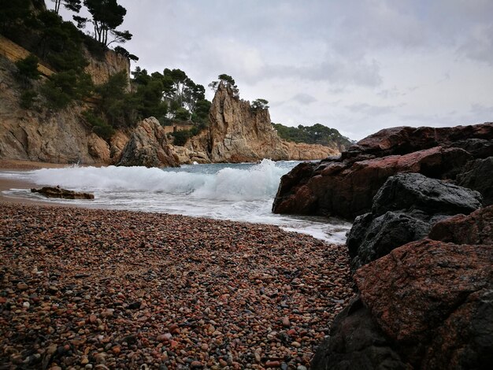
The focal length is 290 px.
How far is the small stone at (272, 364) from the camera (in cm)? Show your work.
Endpoints: (264, 364), (280, 363)
True size ≈ 11.5 cm
Apparent size = √((280 - 264)² + (364 - 363)²) = 16 px
Depth = focal length × true size / apparent size = 290 × 11.5 / 16 = 208.4 cm
